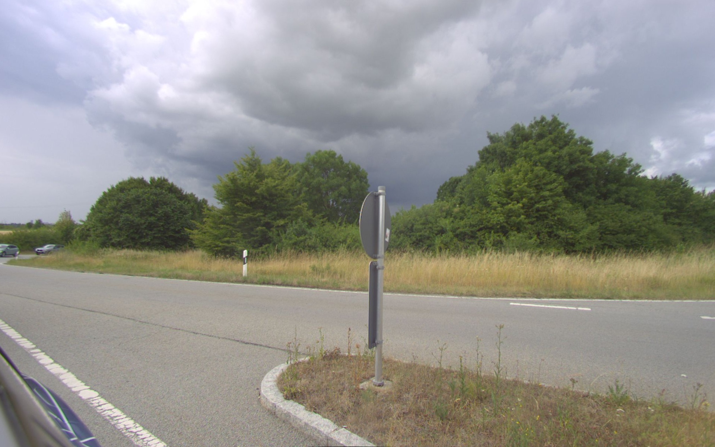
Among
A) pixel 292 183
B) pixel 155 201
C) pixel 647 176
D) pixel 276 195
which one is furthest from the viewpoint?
pixel 155 201

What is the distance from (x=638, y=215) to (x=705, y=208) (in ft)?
28.7

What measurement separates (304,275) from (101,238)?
2654 centimetres

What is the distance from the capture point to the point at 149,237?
107ft

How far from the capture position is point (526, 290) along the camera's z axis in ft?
35.6

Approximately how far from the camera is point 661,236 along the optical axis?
23634 millimetres

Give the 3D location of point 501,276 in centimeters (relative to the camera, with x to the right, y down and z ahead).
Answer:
(498, 177, 1237)

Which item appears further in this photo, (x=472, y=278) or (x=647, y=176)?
(x=647, y=176)

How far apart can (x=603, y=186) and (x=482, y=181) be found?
8935mm

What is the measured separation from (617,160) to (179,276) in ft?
92.4

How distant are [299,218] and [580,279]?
50.0 ft

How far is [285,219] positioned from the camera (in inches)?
874

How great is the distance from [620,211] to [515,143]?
8071 mm

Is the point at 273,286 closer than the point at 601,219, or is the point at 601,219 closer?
the point at 273,286

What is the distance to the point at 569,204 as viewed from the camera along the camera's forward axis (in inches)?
904

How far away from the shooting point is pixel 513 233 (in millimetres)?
21884

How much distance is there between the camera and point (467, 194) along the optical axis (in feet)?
80.3

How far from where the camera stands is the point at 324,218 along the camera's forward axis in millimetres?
27346

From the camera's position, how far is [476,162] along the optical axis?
29166mm

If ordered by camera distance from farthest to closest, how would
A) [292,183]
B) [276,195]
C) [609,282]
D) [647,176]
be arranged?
[647,176] > [292,183] > [276,195] > [609,282]

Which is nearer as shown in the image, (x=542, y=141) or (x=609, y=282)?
(x=609, y=282)

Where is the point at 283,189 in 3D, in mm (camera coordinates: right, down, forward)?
(-4047, -1867, 21826)

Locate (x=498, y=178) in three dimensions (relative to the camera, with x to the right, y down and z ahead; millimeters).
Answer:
(9802, -2843, 24826)
